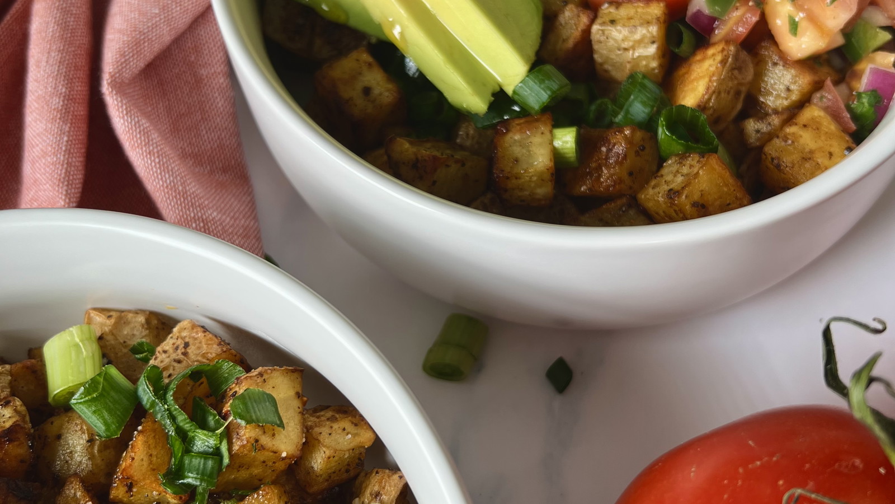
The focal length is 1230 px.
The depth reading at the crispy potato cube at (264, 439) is 218 mm.
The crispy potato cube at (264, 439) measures 15 mm across.
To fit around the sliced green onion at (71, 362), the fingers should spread 11 mm.
